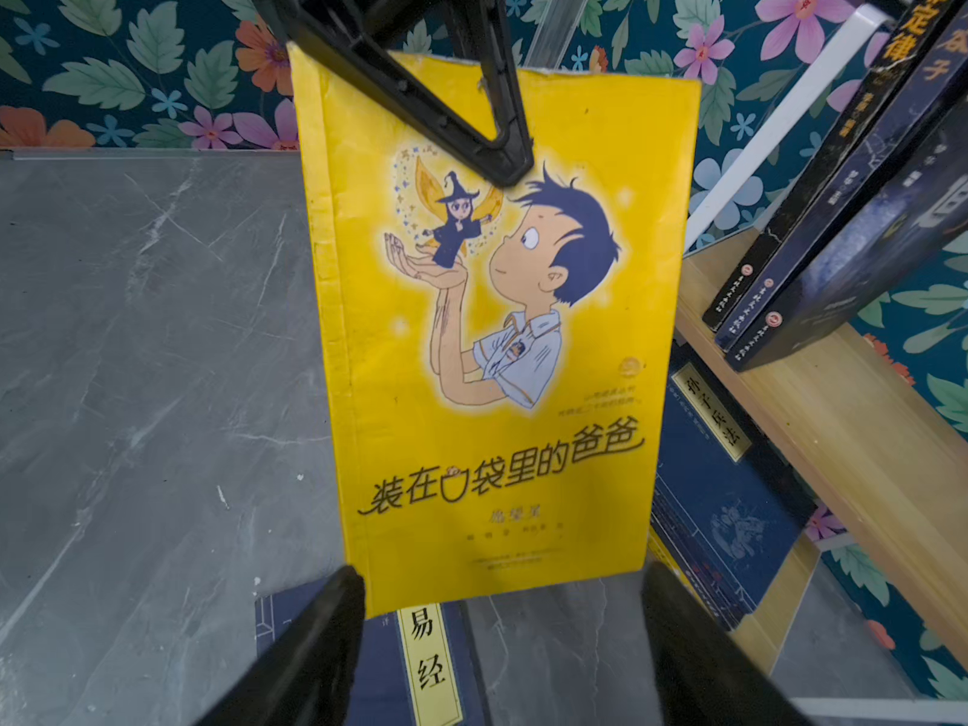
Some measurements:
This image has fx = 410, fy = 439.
Suppose a check flags an error unless the navy book @ x=418, y=674 sits right of the gripper from the camera's view. Would the check pass? Return JSON.
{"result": "no"}
If the image were displayed upside down on a monitor, which of the navy book @ x=418, y=674 or the yellow book @ x=498, y=298 would a viewer see further down the screen? Return JSON.
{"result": "the yellow book"}
